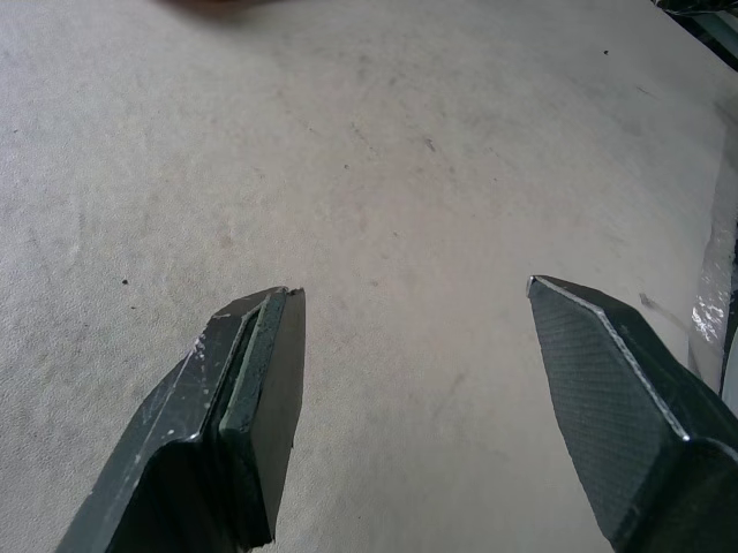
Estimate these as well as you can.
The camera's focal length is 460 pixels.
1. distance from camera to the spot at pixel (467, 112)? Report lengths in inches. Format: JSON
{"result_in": 9.2}
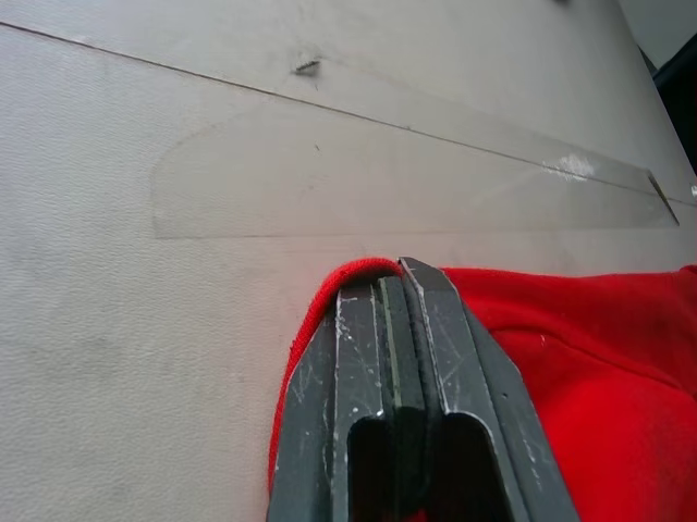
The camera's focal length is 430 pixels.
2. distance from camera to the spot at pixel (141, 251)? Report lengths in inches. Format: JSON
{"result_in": 3.6}
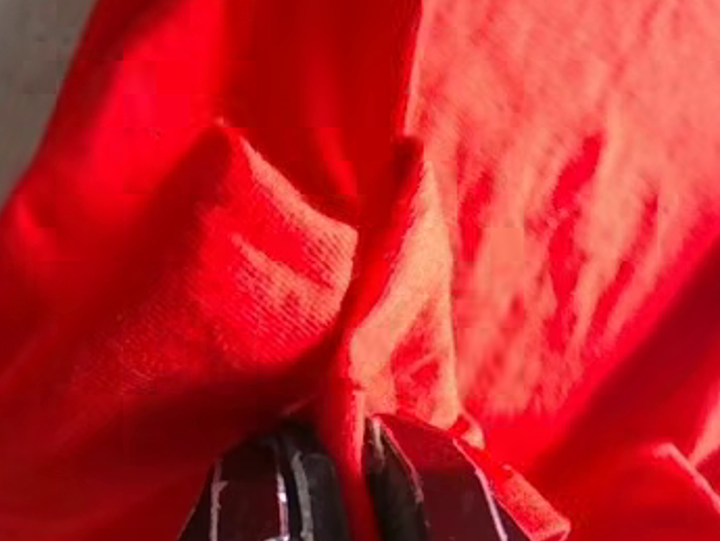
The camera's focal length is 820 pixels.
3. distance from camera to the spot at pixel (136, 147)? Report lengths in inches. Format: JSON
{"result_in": 3.9}
